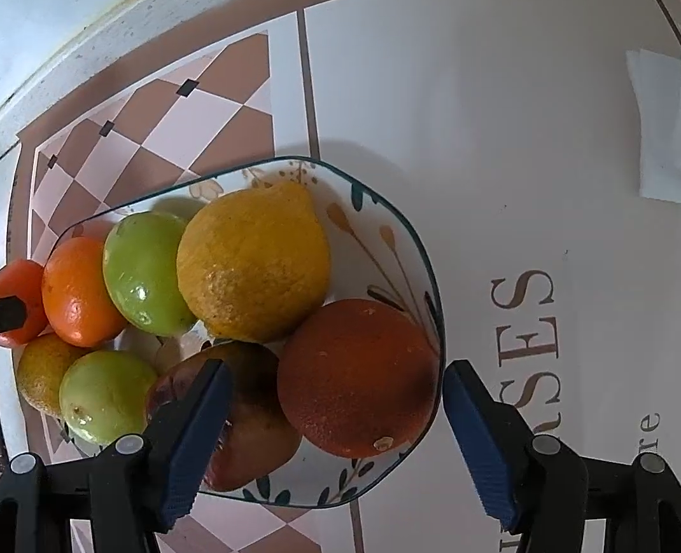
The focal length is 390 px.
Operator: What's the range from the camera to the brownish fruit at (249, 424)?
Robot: 13.2 cm.
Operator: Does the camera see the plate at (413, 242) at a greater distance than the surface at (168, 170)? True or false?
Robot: False.
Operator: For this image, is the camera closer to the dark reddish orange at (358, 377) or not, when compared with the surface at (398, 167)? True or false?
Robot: True.
